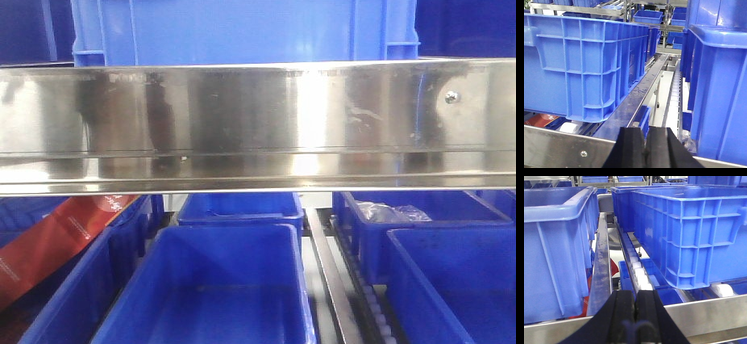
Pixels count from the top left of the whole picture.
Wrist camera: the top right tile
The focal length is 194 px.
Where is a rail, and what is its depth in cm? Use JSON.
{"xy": [555, 150], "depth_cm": 26.2}
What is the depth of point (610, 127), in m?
0.297
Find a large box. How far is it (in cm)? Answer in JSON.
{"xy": [590, 63], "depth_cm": 29.4}
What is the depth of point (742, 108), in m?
0.238
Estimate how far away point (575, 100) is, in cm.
31.6
